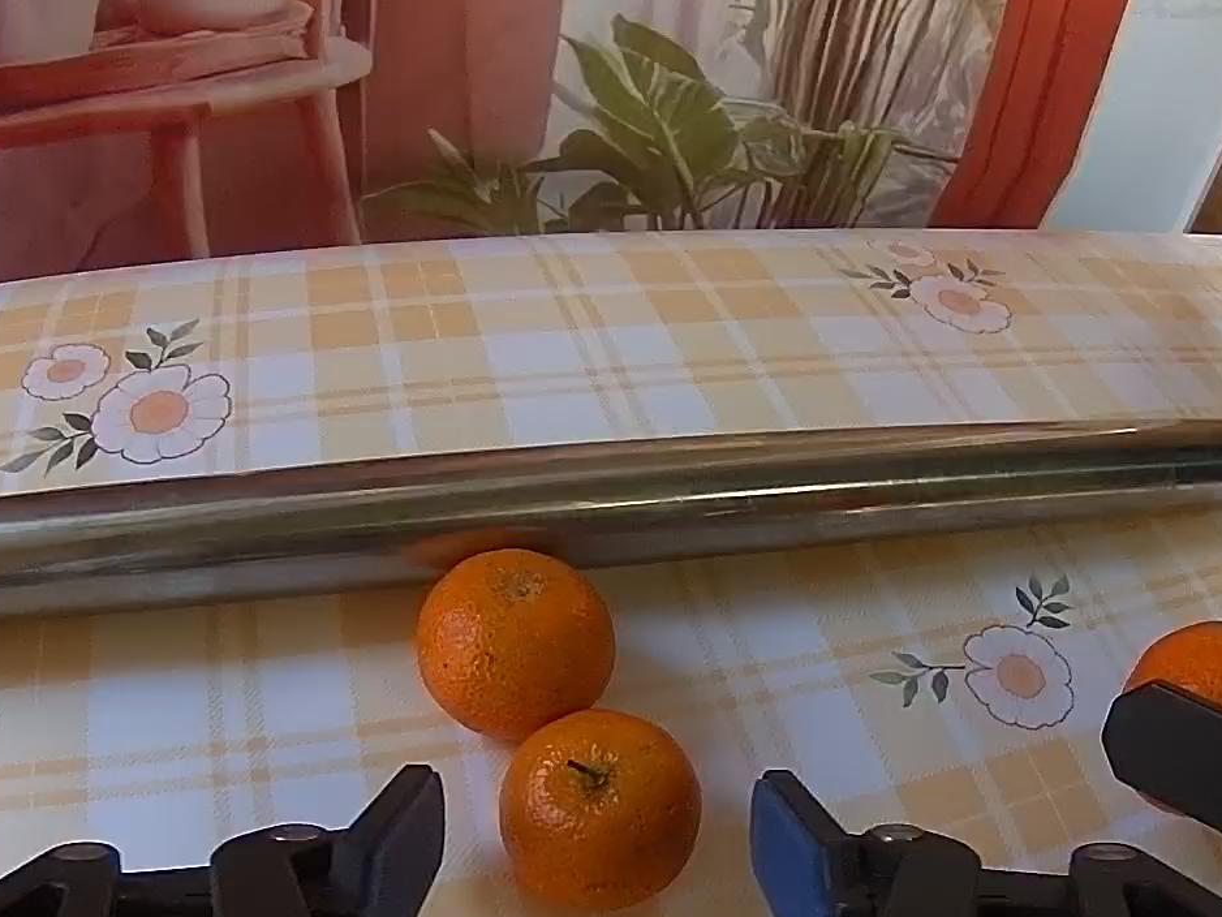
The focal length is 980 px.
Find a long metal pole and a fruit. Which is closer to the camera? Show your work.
Long metal pole: at (598, 503), depth: about 20.1 cm
Fruit: at (598, 796), depth: about 15.5 cm
Depths: 15.5 < 20.1
Closer: fruit
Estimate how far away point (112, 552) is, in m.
0.182
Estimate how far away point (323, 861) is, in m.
0.099
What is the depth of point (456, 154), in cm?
57.8
